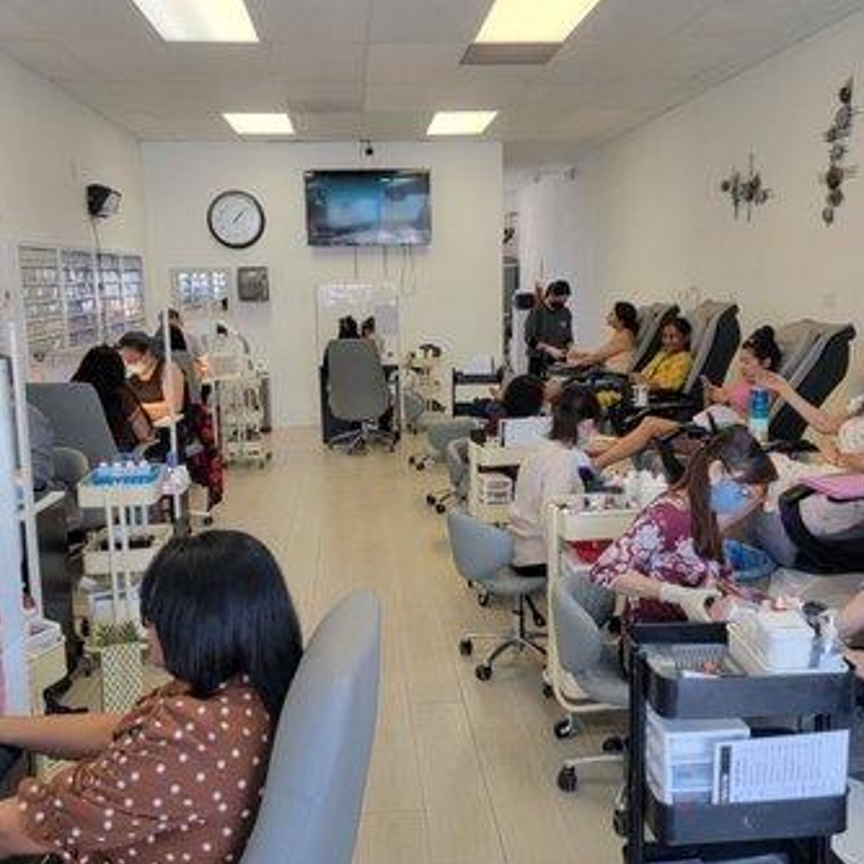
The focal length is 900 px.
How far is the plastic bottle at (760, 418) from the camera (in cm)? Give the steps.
Edges: (761, 388), (756, 439)
Actual size ≈ 27.0 cm
Size in pixels = √((761 − 756)² + (439 − 388)²) = 51 px
Depth = focal length × actual size ÷ size in pixels = 900 × 27.0 ÷ 51 = 476.5 cm
